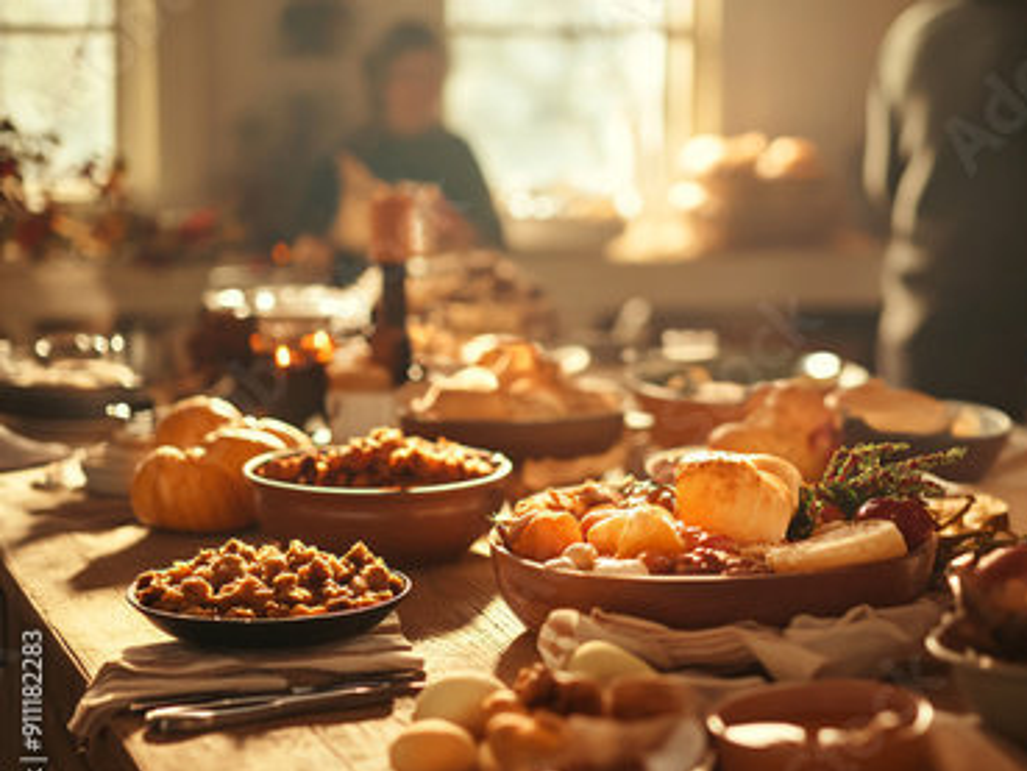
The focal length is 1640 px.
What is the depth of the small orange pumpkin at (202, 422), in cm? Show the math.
Edges: (154, 443), (232, 404)
Physical size ≈ 13.1 cm
Size in the image = √((232 - 154)² + (443 - 404)²) = 87 px
Distance = focal length × physical size / size in the image = 1640 × 13.1 / 87 = 246.9 cm
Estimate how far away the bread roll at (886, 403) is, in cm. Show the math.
Edges: (836, 392), (947, 428)
Physical size ≈ 17.8 cm
Size in the image = √((947 - 836)² + (428 - 392)²) = 117 px
Distance = focal length × physical size / size in the image = 1640 × 17.8 / 117 = 249.5 cm
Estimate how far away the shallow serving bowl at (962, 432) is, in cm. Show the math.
Edges: (843, 416), (1000, 455)
Physical size ≈ 24.5 cm
Size in the image = √((1000 - 843)² + (455 - 416)²) = 162 px
Distance = focal length × physical size / size in the image = 1640 × 24.5 / 162 = 248.0 cm
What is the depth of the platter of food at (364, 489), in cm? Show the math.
Edges: (244, 467), (491, 519)
Physical size ≈ 31.2 cm
Size in the image = √((491 - 244)² + (519 - 467)²) = 252 px
Distance = focal length × physical size / size in the image = 1640 × 31.2 / 252 = 203.0 cm
